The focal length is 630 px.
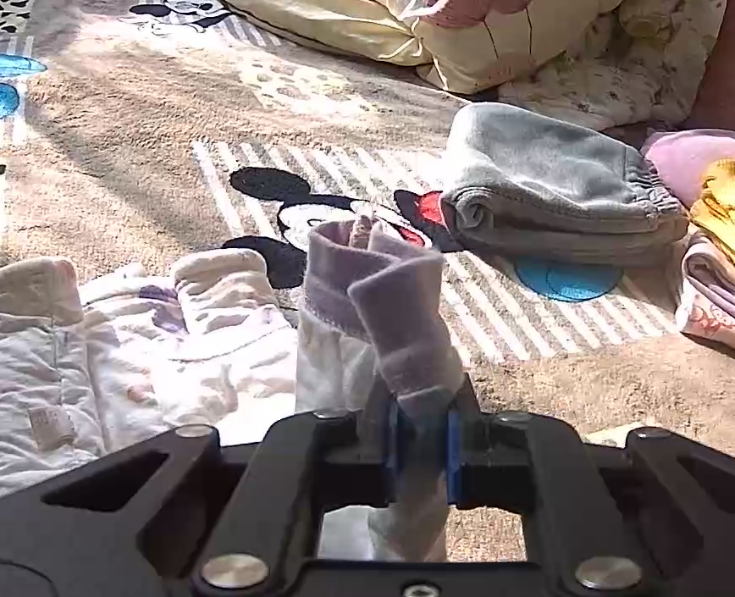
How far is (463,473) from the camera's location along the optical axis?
0.099 meters

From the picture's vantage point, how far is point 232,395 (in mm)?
336

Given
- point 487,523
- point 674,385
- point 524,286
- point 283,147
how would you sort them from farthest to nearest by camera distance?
point 283,147, point 524,286, point 674,385, point 487,523

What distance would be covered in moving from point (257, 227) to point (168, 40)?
0.420 meters

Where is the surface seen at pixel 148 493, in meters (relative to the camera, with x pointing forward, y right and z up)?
(0.080, -0.030, -0.027)

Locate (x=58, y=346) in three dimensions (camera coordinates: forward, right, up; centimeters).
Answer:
(34.4, -18.4, -3.2)

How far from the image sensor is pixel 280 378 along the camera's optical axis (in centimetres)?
34.2

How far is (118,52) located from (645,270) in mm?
664

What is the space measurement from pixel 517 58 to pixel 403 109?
218 millimetres

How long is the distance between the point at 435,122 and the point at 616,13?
52.6cm

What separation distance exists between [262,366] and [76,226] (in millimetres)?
214

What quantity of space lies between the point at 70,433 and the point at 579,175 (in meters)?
0.497

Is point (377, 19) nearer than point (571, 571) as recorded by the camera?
No

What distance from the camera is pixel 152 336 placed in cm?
36.8

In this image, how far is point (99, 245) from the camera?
43.9 centimetres

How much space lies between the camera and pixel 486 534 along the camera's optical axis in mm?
333

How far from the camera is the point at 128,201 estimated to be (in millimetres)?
487

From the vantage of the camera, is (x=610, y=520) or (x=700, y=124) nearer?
(x=610, y=520)

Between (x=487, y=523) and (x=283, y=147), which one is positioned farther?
(x=283, y=147)

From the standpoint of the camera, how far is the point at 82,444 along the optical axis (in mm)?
301

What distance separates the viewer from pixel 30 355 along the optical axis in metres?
0.334

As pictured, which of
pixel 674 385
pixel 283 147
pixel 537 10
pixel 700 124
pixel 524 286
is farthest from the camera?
pixel 700 124

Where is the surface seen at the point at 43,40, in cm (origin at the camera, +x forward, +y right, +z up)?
(68.4, -42.4, 31.7)
